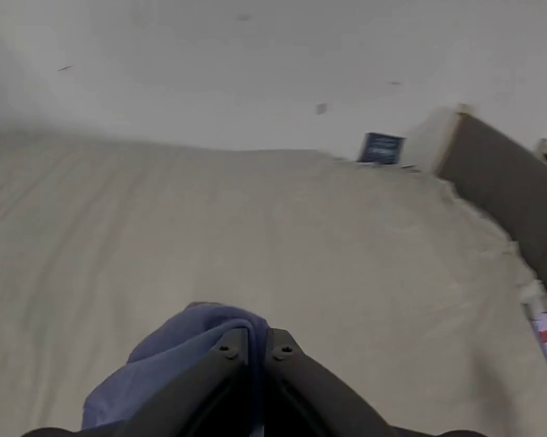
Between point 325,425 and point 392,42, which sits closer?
point 325,425

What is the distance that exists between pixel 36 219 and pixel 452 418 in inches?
36.85

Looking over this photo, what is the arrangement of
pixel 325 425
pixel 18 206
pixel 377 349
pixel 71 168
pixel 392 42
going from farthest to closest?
pixel 392 42 → pixel 71 168 → pixel 18 206 → pixel 377 349 → pixel 325 425

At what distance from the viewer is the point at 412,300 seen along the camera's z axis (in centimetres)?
56.7

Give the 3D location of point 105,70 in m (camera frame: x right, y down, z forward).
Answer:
(-0.588, -0.518, 0.848)

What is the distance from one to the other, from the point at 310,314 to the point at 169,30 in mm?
941

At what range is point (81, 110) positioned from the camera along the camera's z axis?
0.914 meters

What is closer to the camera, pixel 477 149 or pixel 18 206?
pixel 18 206

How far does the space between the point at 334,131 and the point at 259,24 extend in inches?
19.25

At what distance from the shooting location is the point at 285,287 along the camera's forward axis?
553 mm

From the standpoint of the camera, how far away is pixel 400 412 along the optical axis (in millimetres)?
376

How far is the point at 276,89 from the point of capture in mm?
984

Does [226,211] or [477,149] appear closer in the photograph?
[226,211]

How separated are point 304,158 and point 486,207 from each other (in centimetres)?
68.4

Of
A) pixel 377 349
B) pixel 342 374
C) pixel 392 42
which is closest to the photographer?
pixel 342 374

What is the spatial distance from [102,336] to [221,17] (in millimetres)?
948

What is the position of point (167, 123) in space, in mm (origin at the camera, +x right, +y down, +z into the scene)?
(-387, -346, 1001)

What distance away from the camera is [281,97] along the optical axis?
1.003 m

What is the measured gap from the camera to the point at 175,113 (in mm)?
983

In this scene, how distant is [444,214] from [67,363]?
103.5cm

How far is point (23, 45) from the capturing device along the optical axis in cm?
71.3

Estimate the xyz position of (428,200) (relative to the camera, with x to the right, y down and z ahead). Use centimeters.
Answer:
(53.1, -5.5, 93.1)

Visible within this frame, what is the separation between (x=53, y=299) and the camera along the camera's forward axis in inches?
16.17
